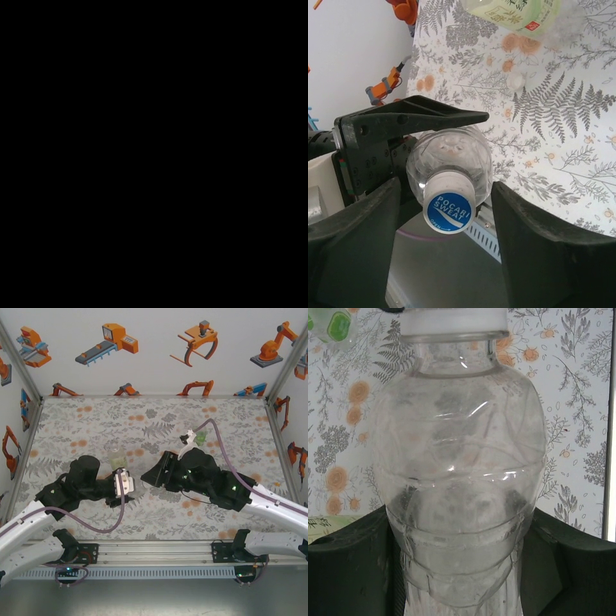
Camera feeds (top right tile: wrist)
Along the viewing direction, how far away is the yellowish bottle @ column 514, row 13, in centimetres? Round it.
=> About 27 centimetres
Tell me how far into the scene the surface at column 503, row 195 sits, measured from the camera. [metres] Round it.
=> About 0.12 metres
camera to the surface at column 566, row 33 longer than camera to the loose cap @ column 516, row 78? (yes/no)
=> No
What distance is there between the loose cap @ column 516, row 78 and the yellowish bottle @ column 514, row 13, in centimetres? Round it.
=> About 17 centimetres
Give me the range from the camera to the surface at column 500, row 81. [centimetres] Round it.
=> About 46 centimetres
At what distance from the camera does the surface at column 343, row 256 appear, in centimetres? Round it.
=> About 7 centimetres
